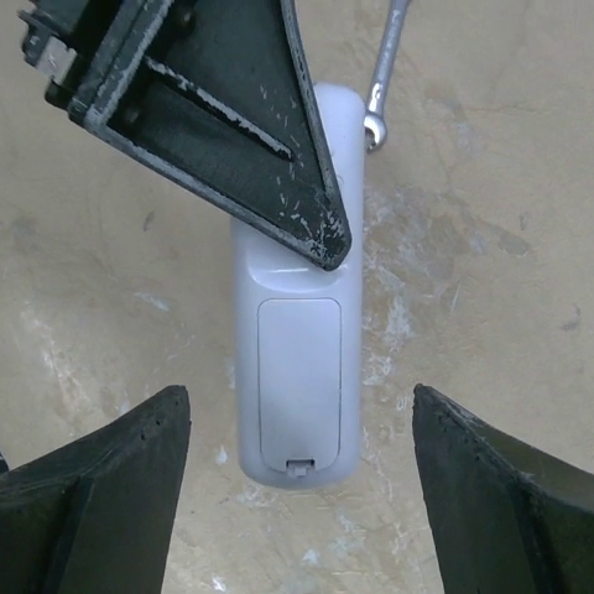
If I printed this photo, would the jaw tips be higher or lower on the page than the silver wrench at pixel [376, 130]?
lower

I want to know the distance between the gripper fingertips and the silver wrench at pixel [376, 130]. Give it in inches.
9.7 in

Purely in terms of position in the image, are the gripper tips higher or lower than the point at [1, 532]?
higher

